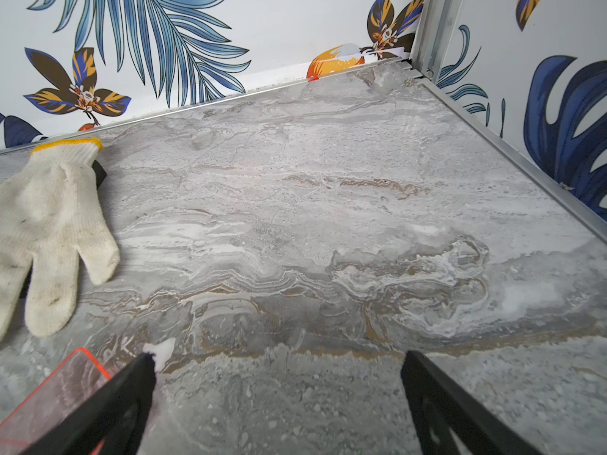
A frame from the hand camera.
I'd like to know the distance between the white glove at x=27, y=243 and the point at x=323, y=344. approximately 24.5 centimeters
Of the point at x=301, y=80 and the white glove at x=27, y=243, which one is farther from the camera? the point at x=301, y=80
What's the depth of the point at x=323, y=344 in this frame? approximately 15.4 centimeters
Identify the one closer to the camera: the point at x=502, y=209 or the point at x=84, y=43. the point at x=502, y=209
what is distance between the point at x=283, y=261 and the point at x=284, y=39 approximately 35.5 centimeters
From the camera, how far is the point at x=368, y=203? approximately 21.9 centimeters
How far does the camera sit from the point at x=283, y=261? approximately 19.0 centimeters
How far back from the lens is the point at x=284, y=39? approximately 38.8 centimeters
